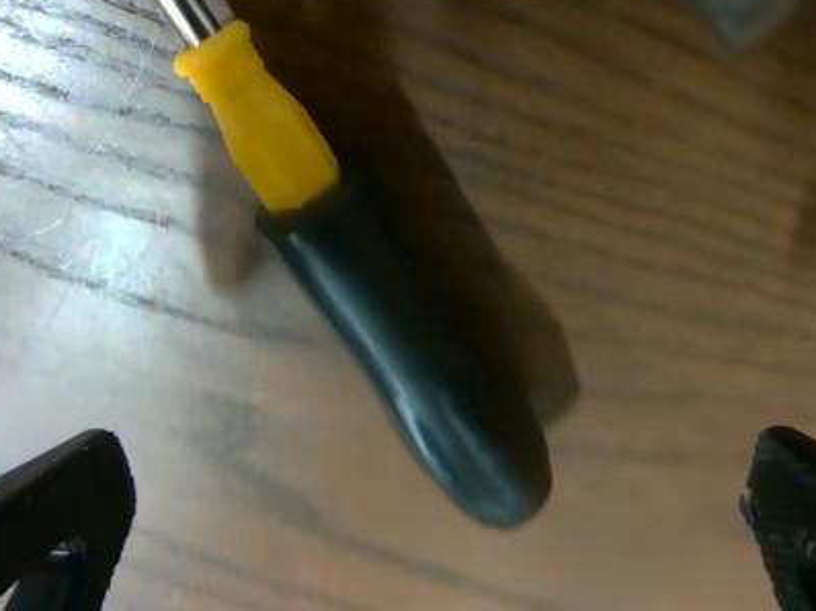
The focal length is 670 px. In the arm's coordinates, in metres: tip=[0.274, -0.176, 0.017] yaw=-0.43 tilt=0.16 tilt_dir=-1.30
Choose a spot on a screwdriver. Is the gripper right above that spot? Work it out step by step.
Screwdriver: at (454, 396)
Going straight down, the gripper lands at: (417, 409)
Gap right in the image ≈ 0.006 m
Gap up in the image ≈ 0.001 m
Image right, in the arm's axes = (cos(yaw), sin(yaw)) = (cos(-0.43), sin(-0.43)) = (0.909, -0.417)
Image up, in the arm's axes = (-sin(yaw), cos(yaw)) = (0.417, 0.909)
Move = gap right × image right + gap up × image up = 0.006 × (0.909, -0.417) + 0.001 × (0.417, 0.909) = (0.006, -0.002) m
Target = tip + move = (0.274, -0.176) + (0.006, -0.002) = (0.280, -0.178) m
Distance to move = √(0.006² + (-0.002)²) = 0.006 m
Lined up (within 0.02 m)? 0.006 < 0.02, so yes
